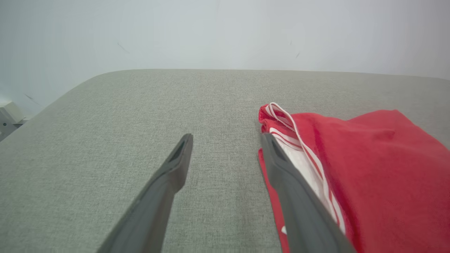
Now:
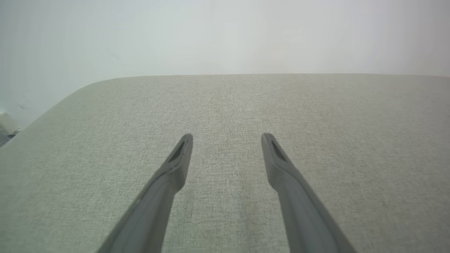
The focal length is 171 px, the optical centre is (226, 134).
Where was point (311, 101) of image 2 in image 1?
[307, 94]
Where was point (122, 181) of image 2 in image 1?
[135, 155]
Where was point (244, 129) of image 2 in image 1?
[245, 116]
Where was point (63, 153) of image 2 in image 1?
[79, 132]
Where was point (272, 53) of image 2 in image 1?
[273, 51]
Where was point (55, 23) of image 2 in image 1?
[65, 16]
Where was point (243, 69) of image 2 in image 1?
[245, 66]
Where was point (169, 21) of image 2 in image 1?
[175, 18]
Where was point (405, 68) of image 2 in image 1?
[401, 69]
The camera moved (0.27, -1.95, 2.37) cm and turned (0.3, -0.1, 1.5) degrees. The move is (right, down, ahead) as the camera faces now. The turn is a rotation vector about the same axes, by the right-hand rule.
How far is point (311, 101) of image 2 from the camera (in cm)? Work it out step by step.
Same point in image 1: (307, 94)
Lens distortion: small
Without the rotation = (307, 94) rotated by (-0.3, 0.1, -1.5) degrees = (306, 93)
Parallax in y = 93 - 101 = -8 px, too small to triangulate
Estimated depth ≈ 29.0 cm
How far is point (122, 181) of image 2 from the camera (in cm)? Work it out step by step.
Same point in image 1: (135, 155)
Lens distortion: small
Without the rotation = (135, 155) rotated by (-0.3, 0.1, -1.5) degrees = (136, 158)
Parallax in y = 158 - 181 = -23 px
Pixels from centre = 158 - 134 = 24 px
Depth = (focal length × move down - pixels from centre × move ahead) / parallax = (171 × (-1.95) - 24 × 2.37) / (-23) = (-333.45 - 56.88) / (-23) = -390.33 / (-23) = 17.0 cm
